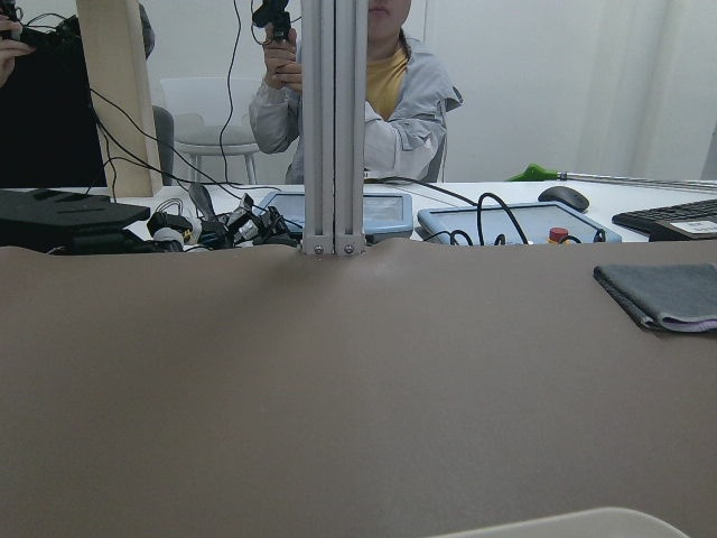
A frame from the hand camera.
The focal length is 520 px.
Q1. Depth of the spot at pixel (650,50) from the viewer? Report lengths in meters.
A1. That's 2.242 m.

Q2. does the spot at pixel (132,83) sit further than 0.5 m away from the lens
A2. Yes.

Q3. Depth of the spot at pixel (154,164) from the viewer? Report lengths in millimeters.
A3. Approximately 1169 mm.

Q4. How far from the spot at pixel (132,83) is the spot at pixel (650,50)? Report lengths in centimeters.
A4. About 216.4 cm apart.

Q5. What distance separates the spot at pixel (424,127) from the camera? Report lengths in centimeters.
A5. The depth is 130.0 cm.

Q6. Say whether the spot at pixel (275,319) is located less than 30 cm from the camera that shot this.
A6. No.

